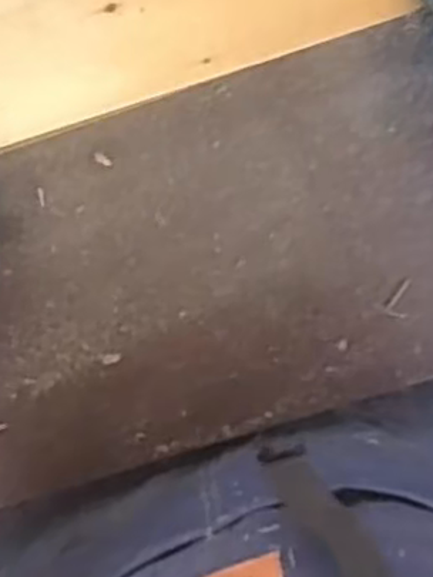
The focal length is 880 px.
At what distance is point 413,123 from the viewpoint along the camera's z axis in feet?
1.700

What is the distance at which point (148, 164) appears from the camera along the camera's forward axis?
0.516 metres

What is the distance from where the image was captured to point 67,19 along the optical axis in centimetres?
46.9

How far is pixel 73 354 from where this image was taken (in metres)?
0.540

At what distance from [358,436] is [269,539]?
138 mm

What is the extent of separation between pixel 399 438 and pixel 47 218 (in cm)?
25.4

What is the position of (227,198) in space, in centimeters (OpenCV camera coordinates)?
(0.6, -5.3, 52.5)

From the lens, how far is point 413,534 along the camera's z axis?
436mm

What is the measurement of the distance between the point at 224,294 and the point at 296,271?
45 mm

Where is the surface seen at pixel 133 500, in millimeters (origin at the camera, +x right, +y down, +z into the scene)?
(-51, 126, 551)

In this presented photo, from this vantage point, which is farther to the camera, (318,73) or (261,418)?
(261,418)

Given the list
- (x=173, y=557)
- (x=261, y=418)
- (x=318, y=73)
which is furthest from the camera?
(x=261, y=418)

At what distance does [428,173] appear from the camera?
0.526 meters

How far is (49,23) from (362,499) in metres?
0.296

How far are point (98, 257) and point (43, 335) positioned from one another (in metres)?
0.059

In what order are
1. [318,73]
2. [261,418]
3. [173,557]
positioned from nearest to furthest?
1. [173,557]
2. [318,73]
3. [261,418]

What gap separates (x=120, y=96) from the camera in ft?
1.576

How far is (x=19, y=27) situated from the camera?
1.537 feet

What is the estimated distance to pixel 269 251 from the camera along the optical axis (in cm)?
53.3

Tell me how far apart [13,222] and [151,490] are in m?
0.181

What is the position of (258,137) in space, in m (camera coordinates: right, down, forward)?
(0.025, -0.089, 0.517)

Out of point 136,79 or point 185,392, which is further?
point 185,392
